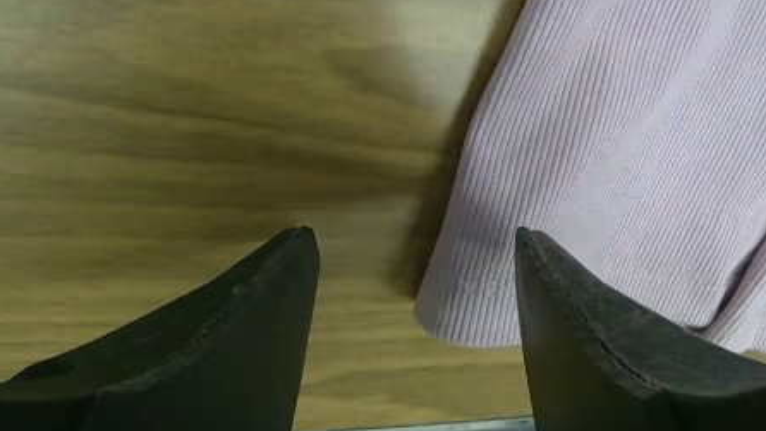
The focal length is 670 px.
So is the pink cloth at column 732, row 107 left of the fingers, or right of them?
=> Confirmed: right.
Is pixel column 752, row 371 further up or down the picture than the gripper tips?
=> Pixel column 752, row 371 is further down in the picture.
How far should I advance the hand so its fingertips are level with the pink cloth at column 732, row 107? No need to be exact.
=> Estimated 45 mm.
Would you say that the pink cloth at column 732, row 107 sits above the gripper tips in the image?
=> Yes.
